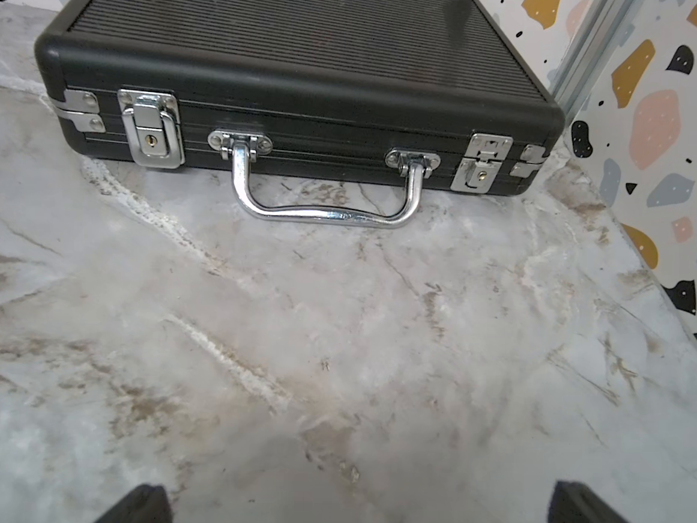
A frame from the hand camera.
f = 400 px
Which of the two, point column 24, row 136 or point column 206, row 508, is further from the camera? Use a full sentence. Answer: Seen from the camera, of point column 24, row 136 and point column 206, row 508 the further one is point column 24, row 136.
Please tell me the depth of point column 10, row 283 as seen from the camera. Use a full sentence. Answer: The distance from the camera to point column 10, row 283 comes out to 18.5 centimeters.
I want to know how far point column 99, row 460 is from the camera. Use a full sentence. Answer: The camera sees point column 99, row 460 at a depth of 14.8 centimeters.
